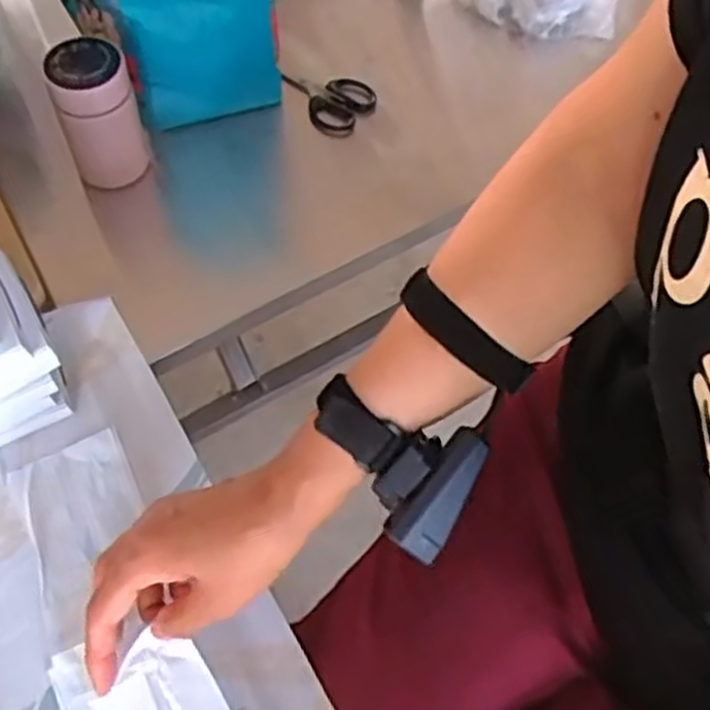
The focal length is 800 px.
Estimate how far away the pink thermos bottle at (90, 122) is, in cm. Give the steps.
Endpoints: (74, 38), (124, 188)
Real span ≈ 13.5 cm
Span in the image = sqrt((124 - 74)^2 + (188 - 38)^2) = 158 px
Depth = focal length * real span / span in the image = 800 * 13.5 / 158 = 68.4 cm
